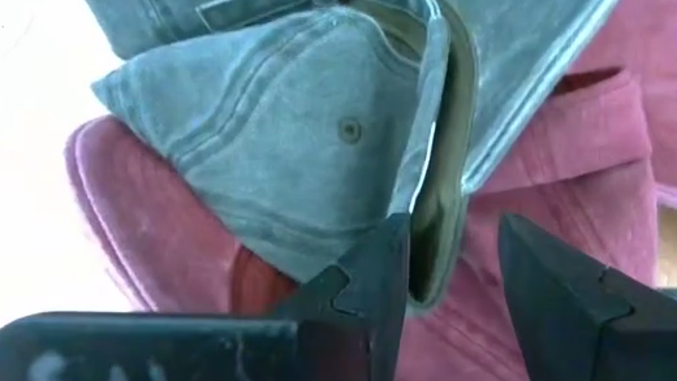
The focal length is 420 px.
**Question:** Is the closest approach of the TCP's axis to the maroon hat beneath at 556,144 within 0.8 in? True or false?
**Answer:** False

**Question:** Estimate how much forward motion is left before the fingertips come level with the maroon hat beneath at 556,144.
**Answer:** 4.2 cm

